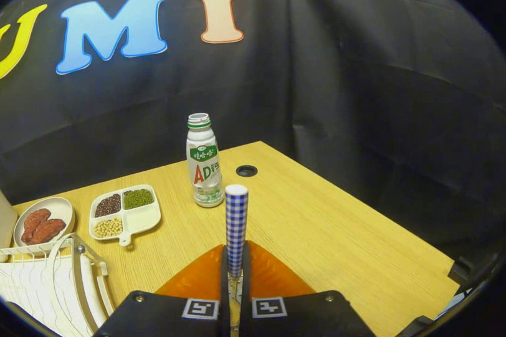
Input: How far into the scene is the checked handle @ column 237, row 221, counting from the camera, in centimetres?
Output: Looks like 10.4 cm.
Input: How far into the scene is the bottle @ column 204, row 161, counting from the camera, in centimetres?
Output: Looks like 33.9 cm.
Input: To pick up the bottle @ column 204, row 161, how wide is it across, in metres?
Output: I'd estimate 0.053 m.
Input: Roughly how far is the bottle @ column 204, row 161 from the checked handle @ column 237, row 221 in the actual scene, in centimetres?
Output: About 24.6 cm.
